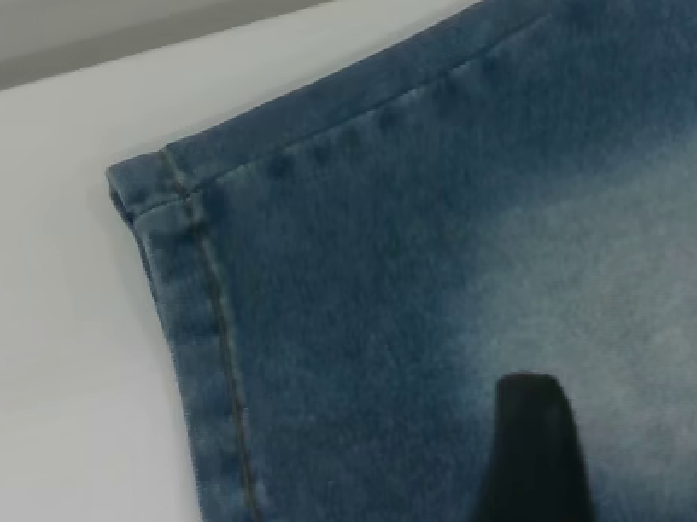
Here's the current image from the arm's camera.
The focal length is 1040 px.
Where along the depth axis is the surface at (x=81, y=26), counting from the camera? Round it.
approx. 38 cm
Work out how far the surface at (x=646, y=464) is from the camera's viewpoint. Round it.
approx. 28 cm
what is distance of the pants near (x=559, y=275) to the camera
Round it.
approx. 29 cm
Between the pants near (x=559, y=275) and the surface at (x=361, y=224), what's the distance? Round it.
approx. 6 cm
I want to know how far the surface at (x=146, y=145) is from the camera. Round it.
approx. 33 cm
Estimate depth: the surface at (x=9, y=364). Round it.
approx. 31 cm
